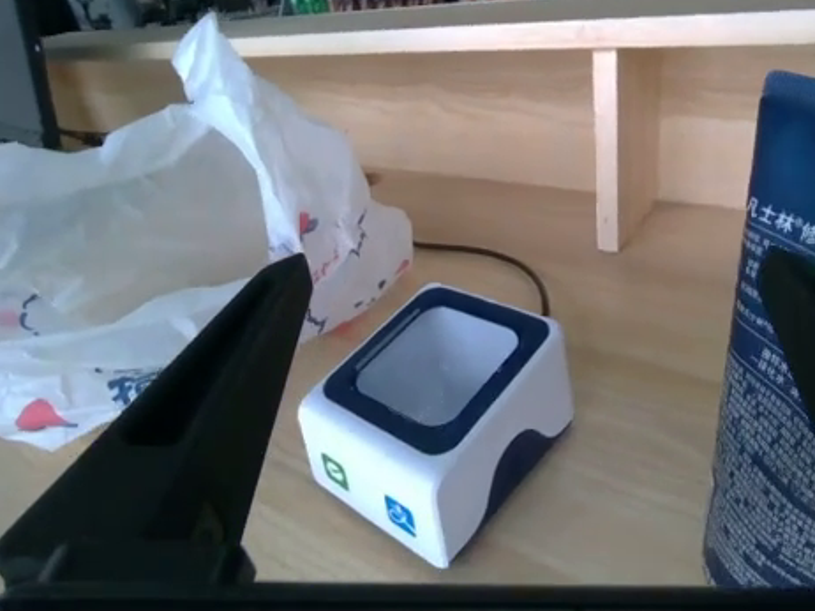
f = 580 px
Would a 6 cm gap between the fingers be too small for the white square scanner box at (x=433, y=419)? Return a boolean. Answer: true
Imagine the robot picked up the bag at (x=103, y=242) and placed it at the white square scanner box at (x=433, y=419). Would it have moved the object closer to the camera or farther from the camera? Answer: closer
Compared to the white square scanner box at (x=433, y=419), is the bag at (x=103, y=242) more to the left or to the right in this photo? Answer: left
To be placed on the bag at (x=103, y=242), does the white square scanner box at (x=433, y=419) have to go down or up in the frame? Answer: up
